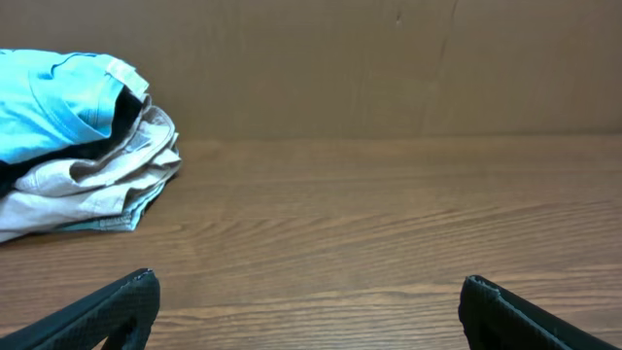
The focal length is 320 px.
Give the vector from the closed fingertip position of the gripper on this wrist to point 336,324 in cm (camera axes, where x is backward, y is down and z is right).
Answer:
(-18.6, 9.9, 2.3)

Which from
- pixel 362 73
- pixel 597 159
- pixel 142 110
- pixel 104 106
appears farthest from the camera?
pixel 597 159

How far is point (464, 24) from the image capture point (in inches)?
21.93

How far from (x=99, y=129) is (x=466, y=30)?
59.6 centimetres

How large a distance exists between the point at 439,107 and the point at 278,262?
19.07 inches

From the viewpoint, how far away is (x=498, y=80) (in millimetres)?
633

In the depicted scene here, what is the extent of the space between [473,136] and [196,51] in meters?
0.583

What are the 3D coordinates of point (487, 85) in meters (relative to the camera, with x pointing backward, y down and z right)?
(-0.636, -0.184, 0.355)

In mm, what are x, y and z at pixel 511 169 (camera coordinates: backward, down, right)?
(-566, -11, 360)

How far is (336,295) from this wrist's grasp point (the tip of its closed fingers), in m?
0.231

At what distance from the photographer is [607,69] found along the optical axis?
0.667m

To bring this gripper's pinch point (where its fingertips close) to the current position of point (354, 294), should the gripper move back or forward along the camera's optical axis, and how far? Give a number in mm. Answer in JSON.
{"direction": "forward", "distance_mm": 216}

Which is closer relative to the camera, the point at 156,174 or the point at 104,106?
the point at 104,106

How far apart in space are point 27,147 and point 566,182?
2.492 ft

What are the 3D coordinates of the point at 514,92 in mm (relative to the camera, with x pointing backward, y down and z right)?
(-657, -174, 425)

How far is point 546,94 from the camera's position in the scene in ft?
2.216

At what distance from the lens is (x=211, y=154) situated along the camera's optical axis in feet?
1.813

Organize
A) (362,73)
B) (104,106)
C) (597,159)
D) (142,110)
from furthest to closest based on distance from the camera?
(597,159)
(362,73)
(142,110)
(104,106)

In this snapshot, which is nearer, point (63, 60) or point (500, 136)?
point (63, 60)

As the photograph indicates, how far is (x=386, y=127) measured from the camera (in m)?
0.649

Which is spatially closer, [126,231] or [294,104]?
[126,231]

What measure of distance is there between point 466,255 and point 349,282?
0.496 feet

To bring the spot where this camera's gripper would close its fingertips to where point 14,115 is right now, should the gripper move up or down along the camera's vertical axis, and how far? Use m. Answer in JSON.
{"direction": "up", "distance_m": 0.095}

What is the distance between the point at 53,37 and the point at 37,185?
10.92 inches

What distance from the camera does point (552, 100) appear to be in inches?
27.03

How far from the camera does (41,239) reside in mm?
349

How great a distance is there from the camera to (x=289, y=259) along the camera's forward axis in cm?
34.8
